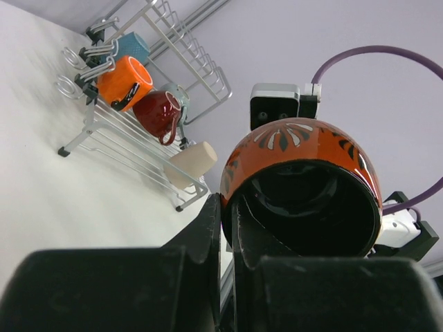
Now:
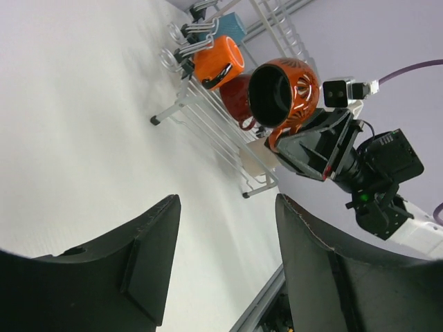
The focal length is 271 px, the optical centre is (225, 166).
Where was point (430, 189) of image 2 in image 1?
hidden
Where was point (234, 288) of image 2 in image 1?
hidden
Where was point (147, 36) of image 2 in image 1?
[41, 64]
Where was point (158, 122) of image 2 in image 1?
[67, 153]
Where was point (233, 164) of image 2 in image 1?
[159, 181]
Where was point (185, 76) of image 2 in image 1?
[89, 101]
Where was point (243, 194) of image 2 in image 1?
[177, 208]
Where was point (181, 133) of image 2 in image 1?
[97, 160]
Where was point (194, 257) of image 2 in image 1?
hidden
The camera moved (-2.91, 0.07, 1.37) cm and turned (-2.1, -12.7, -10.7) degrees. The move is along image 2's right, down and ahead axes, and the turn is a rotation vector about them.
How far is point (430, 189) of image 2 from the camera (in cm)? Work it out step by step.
Same point in image 1: hidden, so can't triangulate
Depth ≈ 71.0 cm
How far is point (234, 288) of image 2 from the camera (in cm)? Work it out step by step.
Same point in image 1: hidden, so can't triangulate
Depth ≈ 51.1 cm
